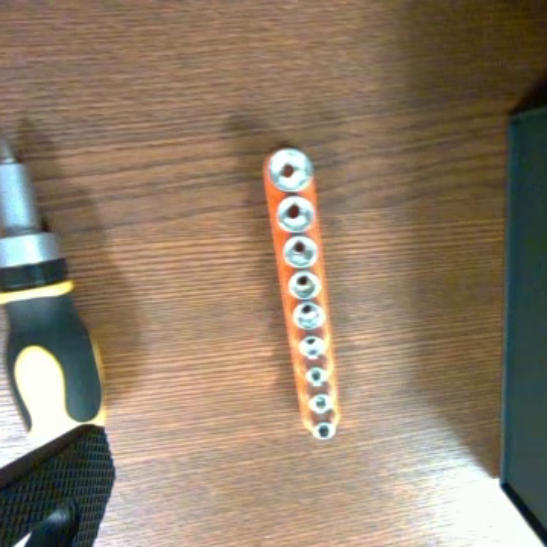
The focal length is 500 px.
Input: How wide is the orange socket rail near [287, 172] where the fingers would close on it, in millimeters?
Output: 18 mm
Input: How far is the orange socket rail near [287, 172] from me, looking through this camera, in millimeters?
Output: 185 mm
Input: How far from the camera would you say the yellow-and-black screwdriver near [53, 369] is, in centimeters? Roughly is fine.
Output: 17 cm
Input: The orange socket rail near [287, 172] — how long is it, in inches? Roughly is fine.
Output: 5 in
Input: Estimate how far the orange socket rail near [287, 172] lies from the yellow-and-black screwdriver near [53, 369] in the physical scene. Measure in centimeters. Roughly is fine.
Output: 11 cm
